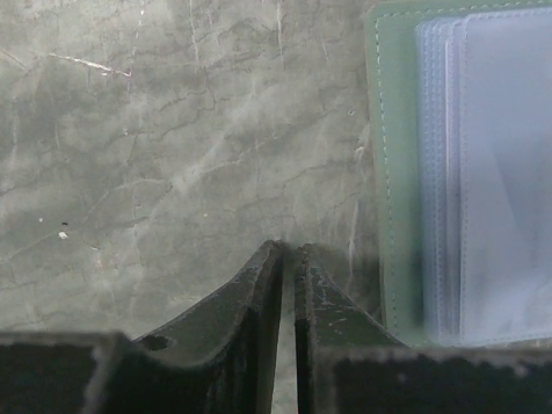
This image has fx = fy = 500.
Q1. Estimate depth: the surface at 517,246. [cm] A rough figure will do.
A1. Its depth is about 13 cm.

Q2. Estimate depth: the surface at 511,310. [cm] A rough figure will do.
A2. Its depth is about 14 cm.

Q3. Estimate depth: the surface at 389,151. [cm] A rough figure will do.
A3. Its depth is about 14 cm.

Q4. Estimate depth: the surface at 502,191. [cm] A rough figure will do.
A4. Its depth is about 13 cm.

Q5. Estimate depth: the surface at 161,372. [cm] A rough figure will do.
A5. Its depth is about 4 cm.

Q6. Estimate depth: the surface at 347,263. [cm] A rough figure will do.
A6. Its depth is about 15 cm.

